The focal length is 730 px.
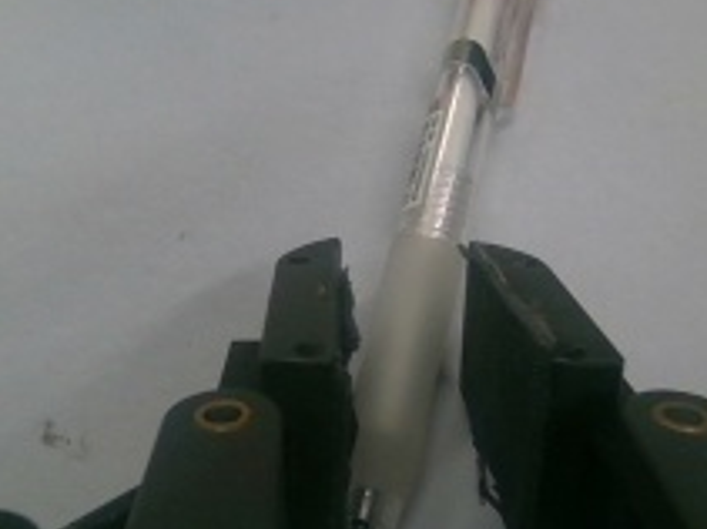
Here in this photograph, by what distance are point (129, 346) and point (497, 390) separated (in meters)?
0.056

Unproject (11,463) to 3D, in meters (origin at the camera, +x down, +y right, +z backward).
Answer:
(0.028, -0.048, -0.099)

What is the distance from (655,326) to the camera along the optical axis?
11.5 cm

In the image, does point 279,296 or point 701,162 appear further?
point 701,162

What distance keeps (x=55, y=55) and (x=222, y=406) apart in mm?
93

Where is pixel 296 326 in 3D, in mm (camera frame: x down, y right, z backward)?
(7, -6, -78)

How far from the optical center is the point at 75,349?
10.7cm

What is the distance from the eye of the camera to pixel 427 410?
0.303ft

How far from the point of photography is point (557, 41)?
0.144 meters

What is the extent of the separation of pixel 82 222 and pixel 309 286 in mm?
51

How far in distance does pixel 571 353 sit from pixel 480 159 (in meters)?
0.058

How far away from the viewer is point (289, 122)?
0.130m

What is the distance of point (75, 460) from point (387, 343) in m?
0.047

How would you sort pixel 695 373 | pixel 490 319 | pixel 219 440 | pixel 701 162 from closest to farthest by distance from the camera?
pixel 219 440
pixel 490 319
pixel 695 373
pixel 701 162

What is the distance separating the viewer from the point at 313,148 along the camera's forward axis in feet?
0.417

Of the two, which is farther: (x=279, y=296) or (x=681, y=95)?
(x=681, y=95)

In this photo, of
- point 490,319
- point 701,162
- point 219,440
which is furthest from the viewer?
point 701,162

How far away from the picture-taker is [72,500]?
0.097 metres

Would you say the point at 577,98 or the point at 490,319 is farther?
the point at 577,98

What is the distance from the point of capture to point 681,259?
12.2 cm

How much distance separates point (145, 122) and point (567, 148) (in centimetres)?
7.5

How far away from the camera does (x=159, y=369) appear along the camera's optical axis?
10.6cm

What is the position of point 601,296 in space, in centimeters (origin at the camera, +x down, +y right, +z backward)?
(0.5, 4.0, -11.7)
